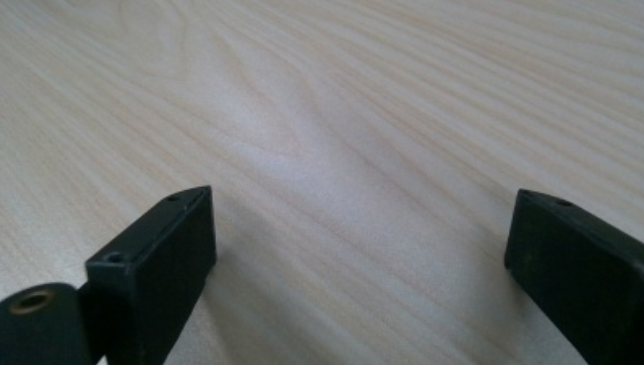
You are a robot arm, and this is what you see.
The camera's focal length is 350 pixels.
Camera distance of the spot at (x=513, y=244)?
3.3 in
Who's farther from the camera here, the spot at (x=322, y=70) or the spot at (x=223, y=265)?
the spot at (x=322, y=70)
Range to the spot at (x=357, y=200)?
4.4 in
Estimate depth: the spot at (x=347, y=93).
5.2 in
Say the depth of the spot at (x=265, y=115).
5.0 in
What's the distance from my viewpoint to the spot at (x=10, y=224)?
4.3 in
If you stretched a string from the spot at (x=513, y=244) straight to the spot at (x=10, y=224), how long would it be?
5.6 in
